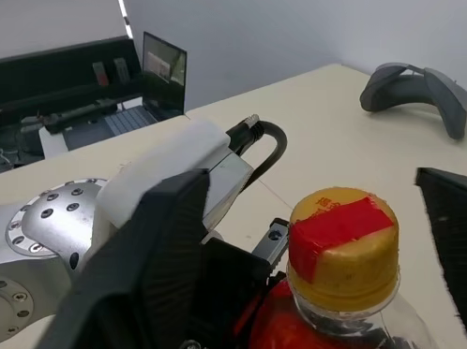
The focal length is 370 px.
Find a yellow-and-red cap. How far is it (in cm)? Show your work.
Position in the image: (342, 267)
Edge pixels: (343, 188), (343, 311)
Apparent span = 311 - 188 = 123 px
Actual span: about 2.9 cm
Distance from the camera = focal length * actual span / apparent span = 370 * 2.9 / 123 = 8.7 cm
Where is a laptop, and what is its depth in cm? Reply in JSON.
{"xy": [165, 60], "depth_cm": 85.7}
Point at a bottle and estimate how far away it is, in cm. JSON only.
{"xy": [338, 313], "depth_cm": 8.7}
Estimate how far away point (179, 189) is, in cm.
7.8
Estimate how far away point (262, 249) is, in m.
0.16
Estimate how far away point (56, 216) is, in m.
0.18
